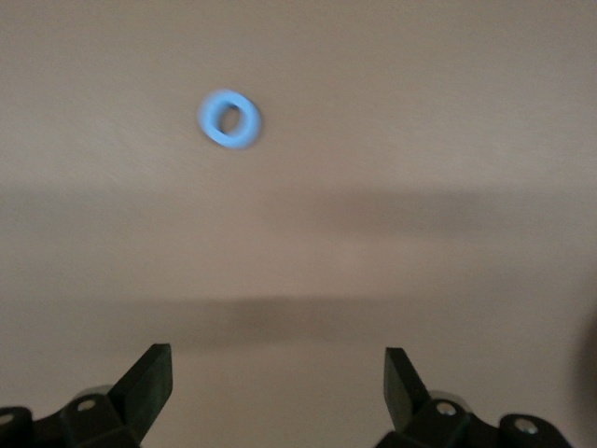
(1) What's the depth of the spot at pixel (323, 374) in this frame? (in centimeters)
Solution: about 25.1 cm
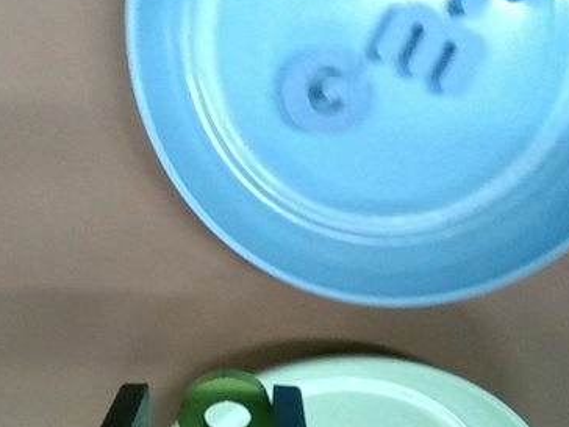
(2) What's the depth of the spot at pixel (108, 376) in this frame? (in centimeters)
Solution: about 26.0 cm
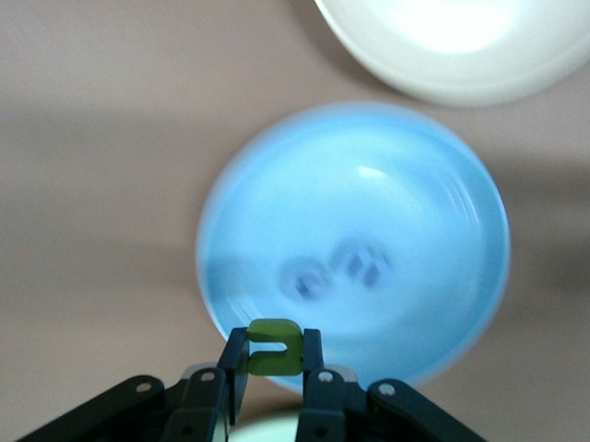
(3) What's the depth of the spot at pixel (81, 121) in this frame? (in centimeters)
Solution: about 22.2 cm
